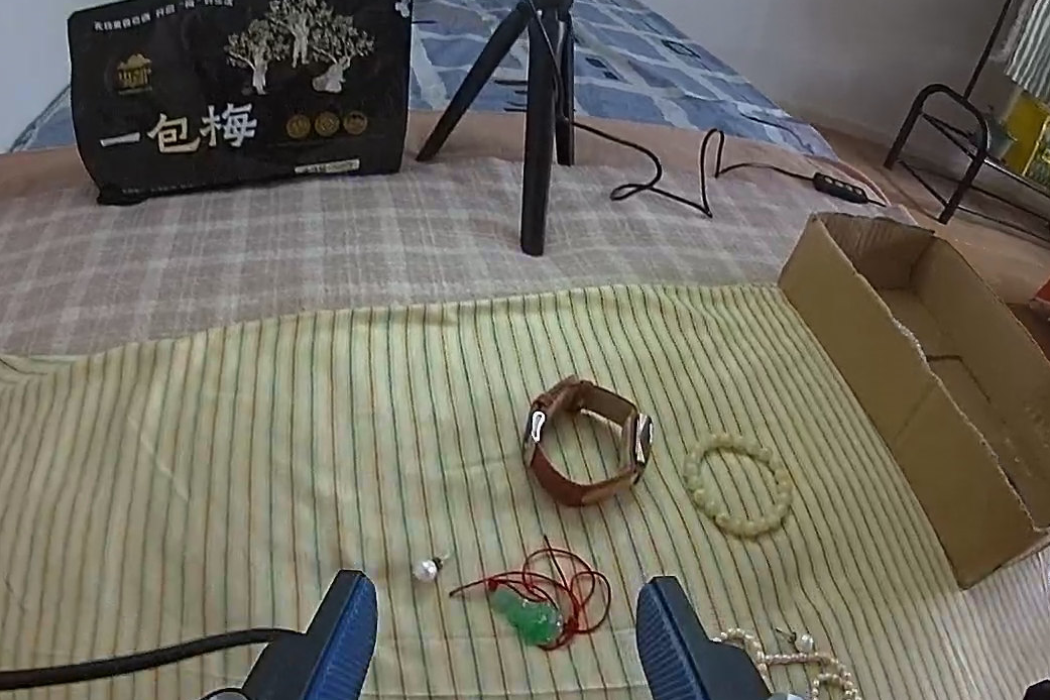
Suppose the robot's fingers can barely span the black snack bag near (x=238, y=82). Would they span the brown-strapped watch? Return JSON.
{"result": "yes"}
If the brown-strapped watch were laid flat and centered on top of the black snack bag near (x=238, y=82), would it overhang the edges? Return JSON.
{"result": "no"}
